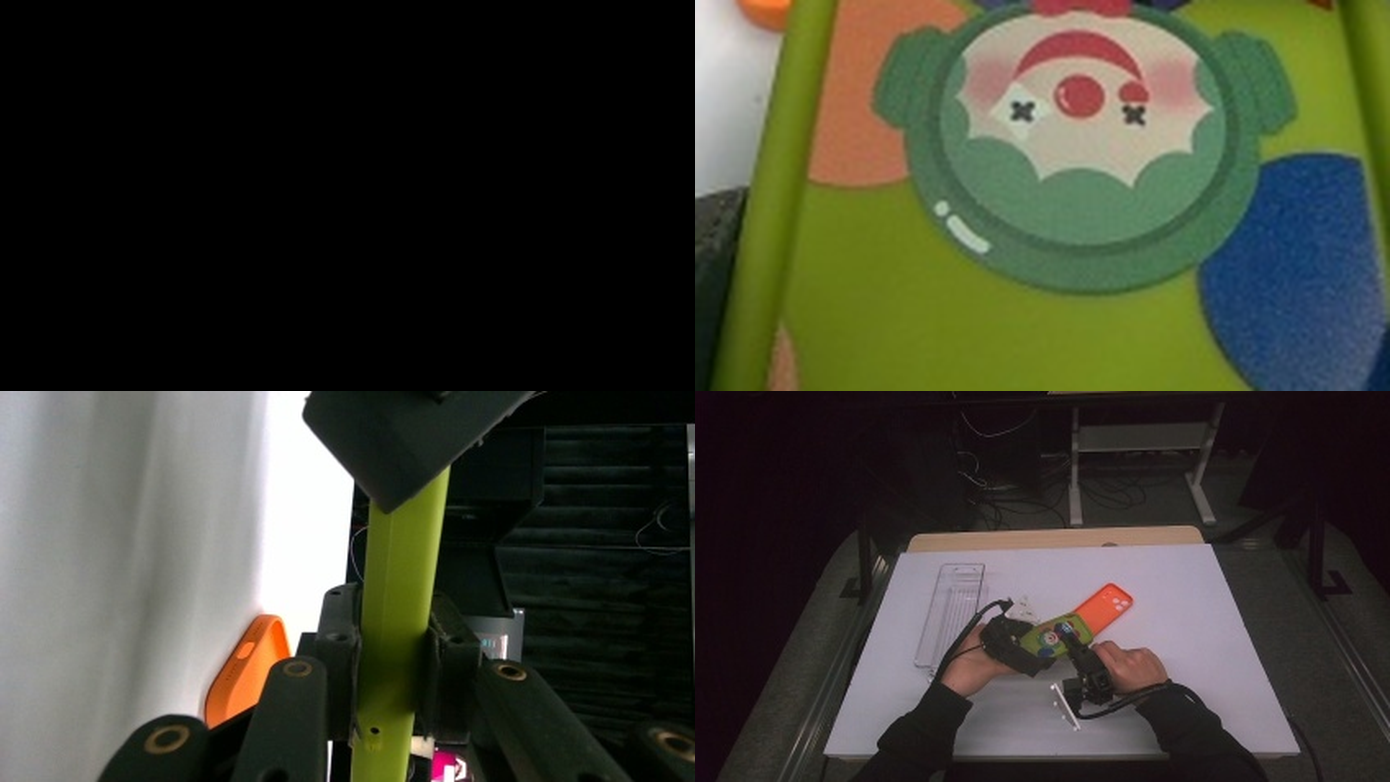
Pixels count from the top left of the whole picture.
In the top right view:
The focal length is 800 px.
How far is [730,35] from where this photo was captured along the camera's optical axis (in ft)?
0.648

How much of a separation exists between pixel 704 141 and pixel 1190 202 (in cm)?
14.3

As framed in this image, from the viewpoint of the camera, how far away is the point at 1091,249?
79 mm

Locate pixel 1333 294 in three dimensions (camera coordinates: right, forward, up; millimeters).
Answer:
(27, 76, -9)

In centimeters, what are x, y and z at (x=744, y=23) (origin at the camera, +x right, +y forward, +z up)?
(-7.7, 19.9, 4.4)

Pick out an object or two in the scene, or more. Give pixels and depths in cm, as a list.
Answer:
- green case (1066, 348): 7.3 cm

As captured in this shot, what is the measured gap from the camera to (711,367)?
0.231 ft

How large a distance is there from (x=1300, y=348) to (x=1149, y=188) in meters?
0.021

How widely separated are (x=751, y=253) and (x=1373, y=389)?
0.058 m

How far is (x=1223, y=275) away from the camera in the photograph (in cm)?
7.7

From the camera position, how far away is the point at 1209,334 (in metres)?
0.074

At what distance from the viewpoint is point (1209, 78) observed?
0.282ft

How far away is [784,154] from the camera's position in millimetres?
79

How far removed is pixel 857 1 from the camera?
3.47 inches
